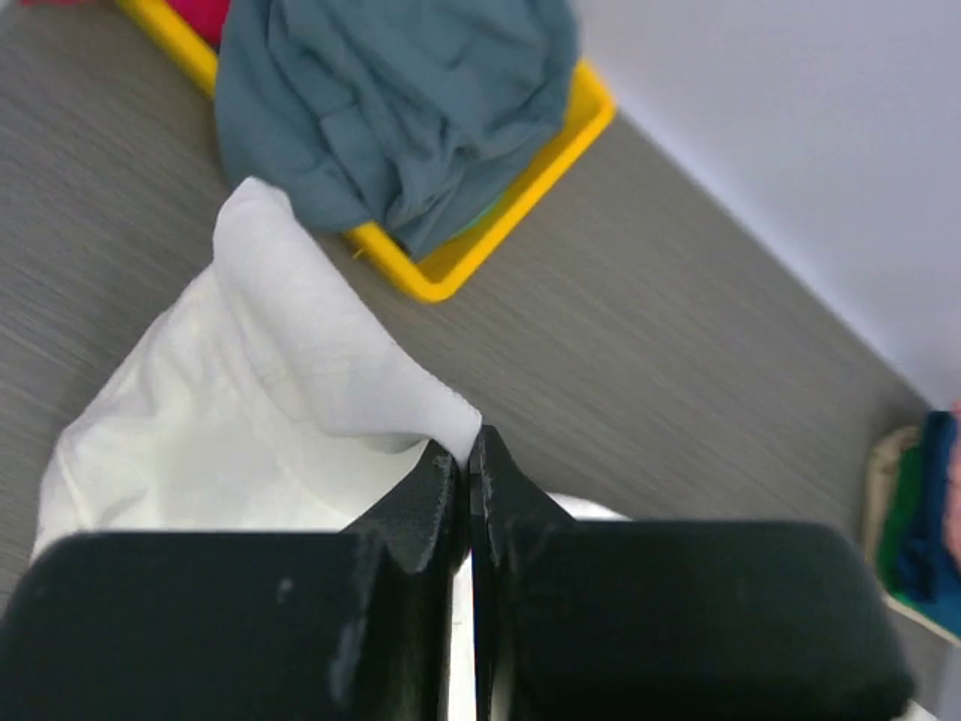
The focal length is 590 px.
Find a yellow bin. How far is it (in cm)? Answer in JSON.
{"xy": [431, 278], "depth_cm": 42.6}
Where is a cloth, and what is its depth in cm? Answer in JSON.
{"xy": [395, 113], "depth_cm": 40.2}
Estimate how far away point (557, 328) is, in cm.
53.0
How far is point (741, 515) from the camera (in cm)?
60.6
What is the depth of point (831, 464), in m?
0.682
